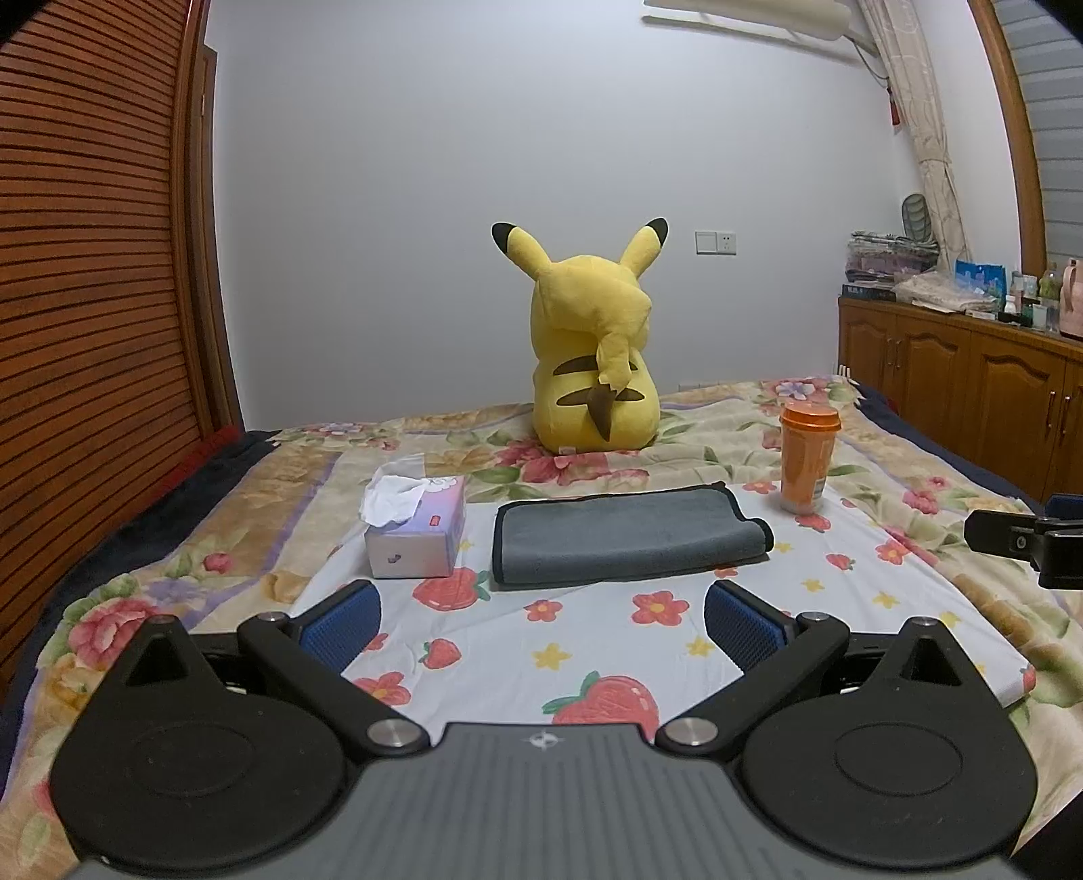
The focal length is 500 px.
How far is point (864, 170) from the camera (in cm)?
156.9
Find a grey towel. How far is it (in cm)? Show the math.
Pixel: (625, 538)
Edges: (492, 549), (766, 523)
Span in pixels = sqrt((766 - 492)^2 + (549 - 523)^2) = 275 px
Physical span: about 29.8 cm
Distance from the camera = focal length * physical span / span in pixels = 500 * 29.8 / 275 = 54.2 cm
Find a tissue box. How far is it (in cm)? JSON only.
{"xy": [415, 529], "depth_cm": 49.9}
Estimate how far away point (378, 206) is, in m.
1.588
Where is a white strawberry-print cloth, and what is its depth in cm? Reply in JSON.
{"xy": [596, 650], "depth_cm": 39.4}
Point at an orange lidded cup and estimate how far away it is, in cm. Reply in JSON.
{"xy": [805, 457], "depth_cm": 56.1}
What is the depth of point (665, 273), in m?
1.757
